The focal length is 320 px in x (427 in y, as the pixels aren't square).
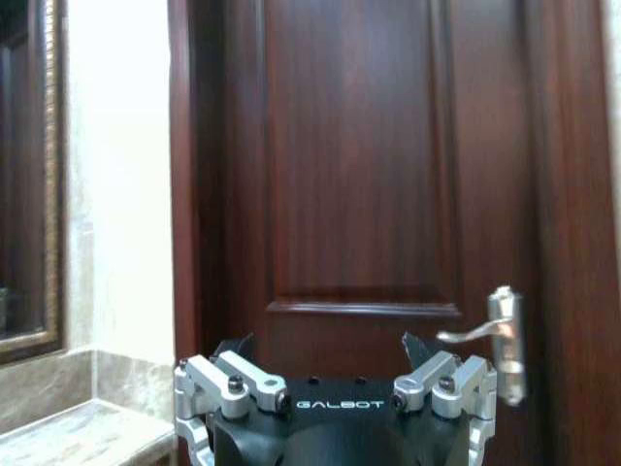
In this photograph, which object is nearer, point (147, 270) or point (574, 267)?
point (574, 267)

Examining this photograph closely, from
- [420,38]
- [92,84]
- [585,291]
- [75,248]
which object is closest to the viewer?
[585,291]

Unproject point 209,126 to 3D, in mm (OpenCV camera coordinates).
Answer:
(-276, -216, 828)

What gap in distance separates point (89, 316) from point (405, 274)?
0.952m

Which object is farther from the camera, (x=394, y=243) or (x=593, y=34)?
(x=394, y=243)

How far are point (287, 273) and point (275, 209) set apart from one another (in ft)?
0.410

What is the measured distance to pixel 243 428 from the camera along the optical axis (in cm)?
12.6

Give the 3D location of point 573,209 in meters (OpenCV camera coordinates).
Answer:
(0.336, -0.027, 0.412)

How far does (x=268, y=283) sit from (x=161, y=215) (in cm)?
33.4

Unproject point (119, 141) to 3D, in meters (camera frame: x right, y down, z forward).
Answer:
(-0.601, -0.221, 0.975)

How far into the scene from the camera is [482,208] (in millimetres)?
565

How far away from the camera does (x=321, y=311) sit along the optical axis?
72.3 cm

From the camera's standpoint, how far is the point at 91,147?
1031mm

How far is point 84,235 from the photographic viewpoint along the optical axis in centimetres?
98.3

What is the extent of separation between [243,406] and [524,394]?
562 mm

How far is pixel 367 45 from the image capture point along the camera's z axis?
2.247 feet

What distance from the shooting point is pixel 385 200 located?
2.156 feet

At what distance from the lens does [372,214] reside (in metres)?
0.671

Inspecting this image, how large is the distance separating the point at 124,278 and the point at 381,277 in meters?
0.750

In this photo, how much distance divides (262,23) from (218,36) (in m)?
0.133

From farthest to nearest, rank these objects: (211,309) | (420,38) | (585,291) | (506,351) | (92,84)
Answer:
(92,84), (211,309), (420,38), (506,351), (585,291)

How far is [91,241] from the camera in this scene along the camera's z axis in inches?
39.46

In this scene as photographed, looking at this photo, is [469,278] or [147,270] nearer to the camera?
[469,278]
